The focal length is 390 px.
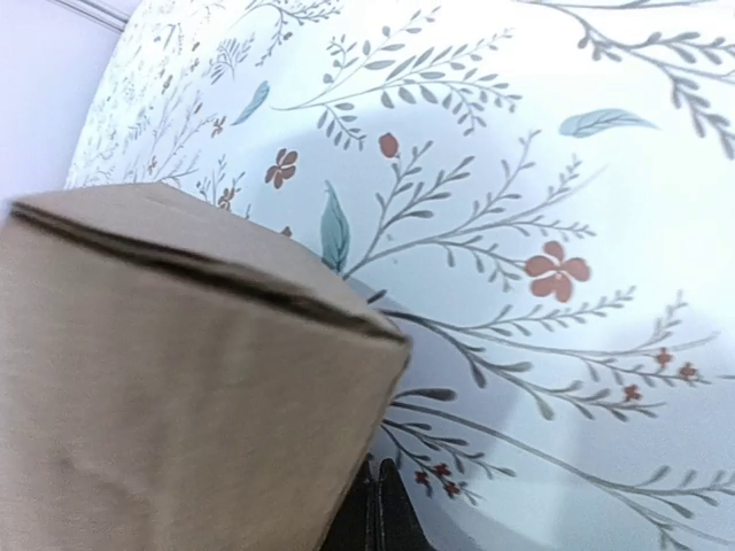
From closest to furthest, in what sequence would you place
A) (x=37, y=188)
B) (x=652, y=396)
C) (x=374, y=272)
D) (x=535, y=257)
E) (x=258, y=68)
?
(x=652, y=396) < (x=535, y=257) < (x=374, y=272) < (x=258, y=68) < (x=37, y=188)

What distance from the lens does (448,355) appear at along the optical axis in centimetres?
9.3

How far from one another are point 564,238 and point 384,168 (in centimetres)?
5.7

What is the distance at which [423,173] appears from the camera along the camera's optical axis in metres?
0.106

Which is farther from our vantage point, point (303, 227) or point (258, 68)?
point (258, 68)

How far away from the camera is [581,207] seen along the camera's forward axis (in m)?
0.080

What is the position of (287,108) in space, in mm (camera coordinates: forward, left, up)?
(149, 33, 67)

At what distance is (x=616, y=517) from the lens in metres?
0.062

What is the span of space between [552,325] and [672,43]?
82mm

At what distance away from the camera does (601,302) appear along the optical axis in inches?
2.92

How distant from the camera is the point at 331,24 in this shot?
14.5 cm

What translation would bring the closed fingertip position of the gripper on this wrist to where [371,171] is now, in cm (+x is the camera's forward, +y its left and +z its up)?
(2.4, 0.0, 8.4)

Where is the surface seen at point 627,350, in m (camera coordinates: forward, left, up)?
(0.069, -0.054, -0.016)

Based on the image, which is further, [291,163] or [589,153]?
[291,163]

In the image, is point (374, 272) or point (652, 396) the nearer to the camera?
point (652, 396)

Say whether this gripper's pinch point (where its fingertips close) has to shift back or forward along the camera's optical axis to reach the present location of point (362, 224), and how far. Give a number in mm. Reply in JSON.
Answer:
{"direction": "forward", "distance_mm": 22}

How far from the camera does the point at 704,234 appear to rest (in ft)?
0.204

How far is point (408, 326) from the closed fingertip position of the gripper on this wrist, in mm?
40

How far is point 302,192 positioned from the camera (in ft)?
0.436

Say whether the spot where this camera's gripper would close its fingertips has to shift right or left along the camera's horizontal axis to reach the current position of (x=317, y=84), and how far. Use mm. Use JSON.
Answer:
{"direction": "left", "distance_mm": 21}

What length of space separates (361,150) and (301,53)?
71 mm

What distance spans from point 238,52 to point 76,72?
594 mm

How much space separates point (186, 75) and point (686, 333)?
29.9cm

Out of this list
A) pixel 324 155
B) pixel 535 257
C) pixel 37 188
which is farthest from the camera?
pixel 37 188

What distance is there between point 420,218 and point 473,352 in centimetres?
3.8

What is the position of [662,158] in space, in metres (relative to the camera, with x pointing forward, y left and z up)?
(0.069, -0.067, 0.026)

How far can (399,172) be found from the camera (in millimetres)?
111
